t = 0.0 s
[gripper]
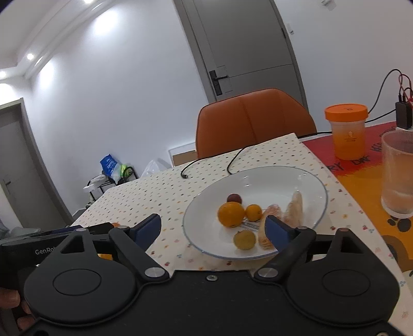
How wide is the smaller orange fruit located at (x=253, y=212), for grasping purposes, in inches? 0.9 inches
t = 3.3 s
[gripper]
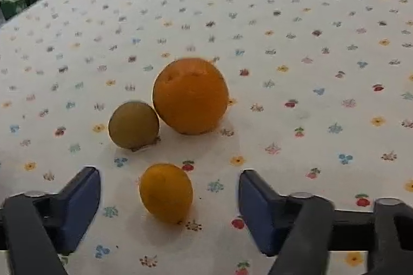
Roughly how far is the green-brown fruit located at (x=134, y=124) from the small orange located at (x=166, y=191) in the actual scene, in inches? 2.1 inches
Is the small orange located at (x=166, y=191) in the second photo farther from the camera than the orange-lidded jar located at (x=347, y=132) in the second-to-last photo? no
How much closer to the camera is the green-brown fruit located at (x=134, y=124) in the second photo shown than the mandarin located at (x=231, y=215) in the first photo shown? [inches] 1.8 inches
